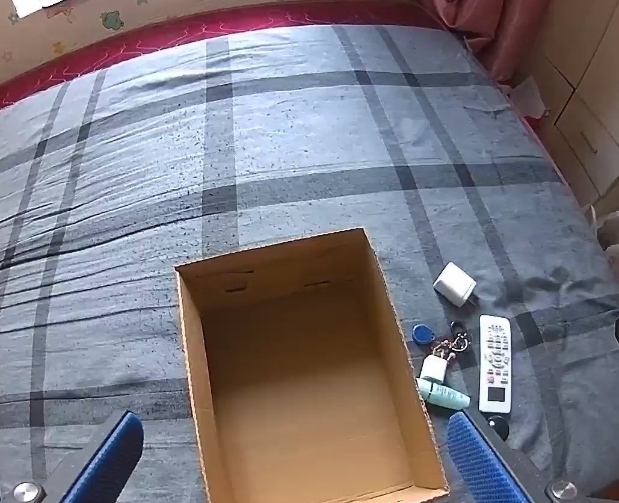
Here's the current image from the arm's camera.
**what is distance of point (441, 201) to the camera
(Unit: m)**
Approximately 0.583 m.

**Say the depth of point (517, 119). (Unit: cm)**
Approximately 70.8 cm.

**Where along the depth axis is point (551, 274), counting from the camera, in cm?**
Approximately 51.0 cm.

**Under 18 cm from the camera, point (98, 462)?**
Yes.

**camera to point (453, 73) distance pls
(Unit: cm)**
Approximately 77.9 cm.

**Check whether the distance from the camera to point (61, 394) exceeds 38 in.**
No.

